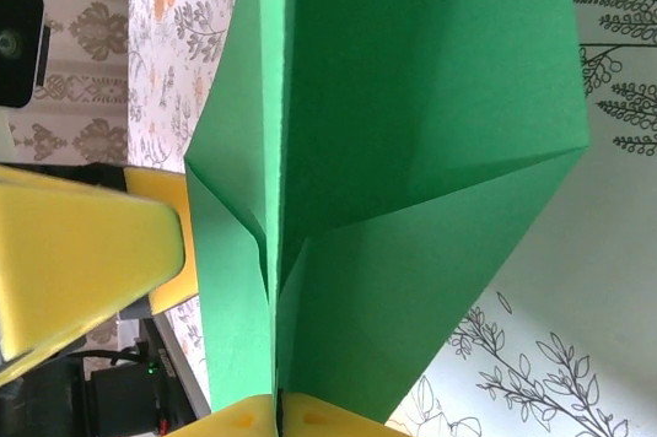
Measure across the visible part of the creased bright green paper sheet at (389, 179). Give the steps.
Real size ≈ 7.8 cm
Opposite edges: (188, 179), (561, 179)
Size in pixels = 561 - 188 = 373 px
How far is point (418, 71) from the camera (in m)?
0.083
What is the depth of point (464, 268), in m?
0.086
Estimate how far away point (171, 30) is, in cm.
37.0
